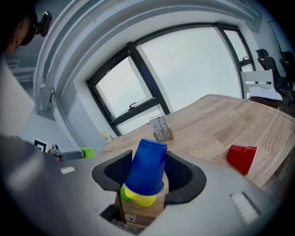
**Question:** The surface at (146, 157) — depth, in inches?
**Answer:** About 3.5in

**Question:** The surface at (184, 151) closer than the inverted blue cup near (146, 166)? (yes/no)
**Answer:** No

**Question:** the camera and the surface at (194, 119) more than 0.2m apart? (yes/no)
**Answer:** Yes

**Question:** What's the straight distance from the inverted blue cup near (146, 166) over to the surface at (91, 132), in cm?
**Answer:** About 119.0cm

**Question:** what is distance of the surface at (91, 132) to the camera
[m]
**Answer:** About 0.880m

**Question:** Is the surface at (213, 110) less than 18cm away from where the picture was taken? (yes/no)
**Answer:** No

